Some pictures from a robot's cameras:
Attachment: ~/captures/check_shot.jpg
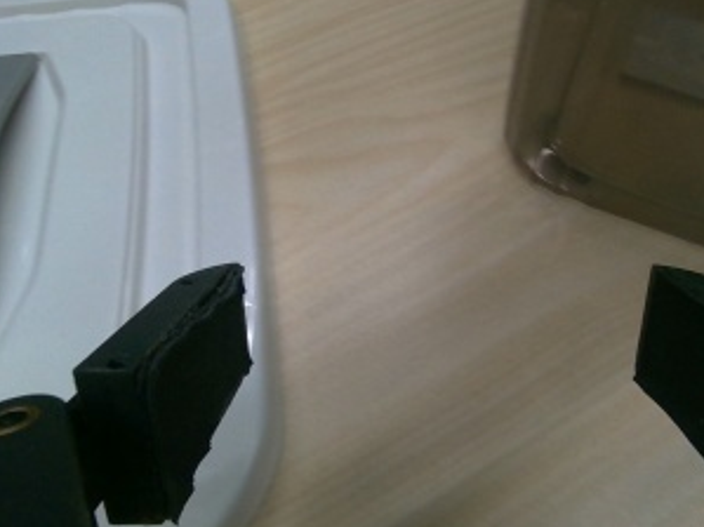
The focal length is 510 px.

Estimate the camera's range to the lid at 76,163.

7.3 inches

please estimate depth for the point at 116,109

7.7 inches

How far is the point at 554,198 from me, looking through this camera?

6.8 inches

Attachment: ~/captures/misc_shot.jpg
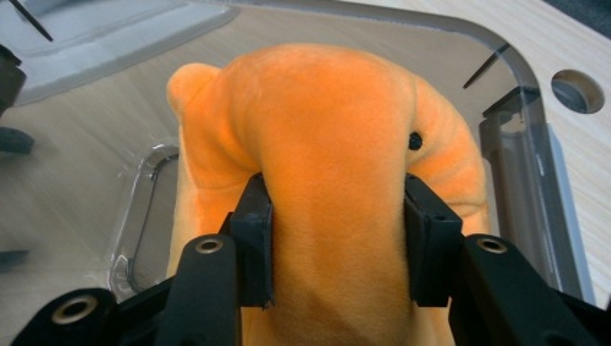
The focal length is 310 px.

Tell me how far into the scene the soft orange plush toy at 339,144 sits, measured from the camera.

3.1 inches

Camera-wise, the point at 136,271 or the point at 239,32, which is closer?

the point at 136,271

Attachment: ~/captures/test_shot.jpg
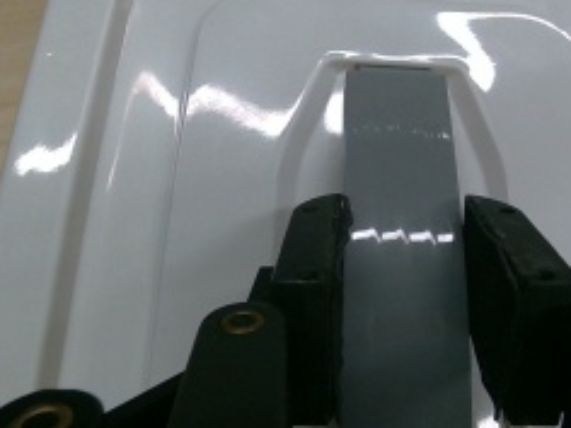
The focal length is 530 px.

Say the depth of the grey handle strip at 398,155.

4.8 inches

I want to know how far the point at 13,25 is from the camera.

7.5 inches

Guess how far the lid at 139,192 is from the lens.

6.5 inches

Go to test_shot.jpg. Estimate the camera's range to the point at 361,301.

3.8 inches

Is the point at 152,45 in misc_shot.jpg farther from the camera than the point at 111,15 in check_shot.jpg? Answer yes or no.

yes

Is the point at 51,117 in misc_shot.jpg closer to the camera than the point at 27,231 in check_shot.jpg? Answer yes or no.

no

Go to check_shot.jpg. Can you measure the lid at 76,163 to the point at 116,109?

1.0 inches

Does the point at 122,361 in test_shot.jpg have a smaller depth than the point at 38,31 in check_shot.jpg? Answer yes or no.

yes

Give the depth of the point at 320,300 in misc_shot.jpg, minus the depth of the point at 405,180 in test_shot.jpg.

-1.6 inches

